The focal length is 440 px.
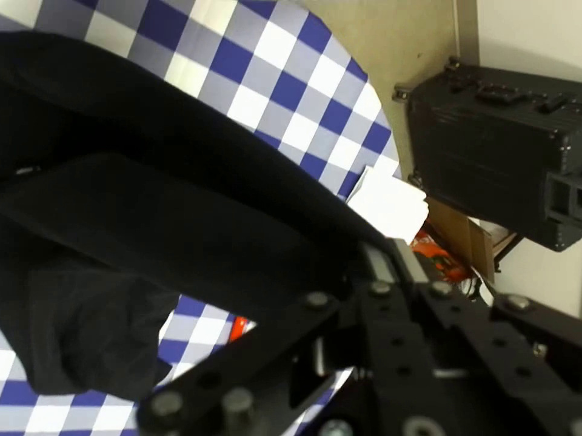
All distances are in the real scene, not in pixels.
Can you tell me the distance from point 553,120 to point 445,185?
46.5 centimetres

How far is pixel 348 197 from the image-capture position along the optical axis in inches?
27.70

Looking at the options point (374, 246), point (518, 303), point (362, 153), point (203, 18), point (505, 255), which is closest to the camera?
point (518, 303)

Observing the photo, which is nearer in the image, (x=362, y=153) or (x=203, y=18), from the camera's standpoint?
(x=203, y=18)

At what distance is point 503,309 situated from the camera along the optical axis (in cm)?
12.0

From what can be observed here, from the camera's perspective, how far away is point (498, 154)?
1.297 m

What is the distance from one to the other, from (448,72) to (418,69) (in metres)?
0.111

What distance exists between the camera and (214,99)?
1.783ft

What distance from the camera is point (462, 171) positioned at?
145.7 centimetres

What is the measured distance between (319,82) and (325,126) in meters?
0.064

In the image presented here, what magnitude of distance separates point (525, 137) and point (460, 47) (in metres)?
0.509

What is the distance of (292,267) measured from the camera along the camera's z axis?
17.5 cm

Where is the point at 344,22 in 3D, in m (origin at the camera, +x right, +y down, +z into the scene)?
(0.159, -0.578, 1.314)

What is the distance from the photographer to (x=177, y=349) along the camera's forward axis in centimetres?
68.3

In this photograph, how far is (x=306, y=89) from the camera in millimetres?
599

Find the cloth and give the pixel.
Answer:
[167,218]

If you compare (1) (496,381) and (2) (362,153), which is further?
(2) (362,153)

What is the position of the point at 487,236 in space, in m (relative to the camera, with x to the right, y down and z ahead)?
(0.724, 0.068, 1.625)
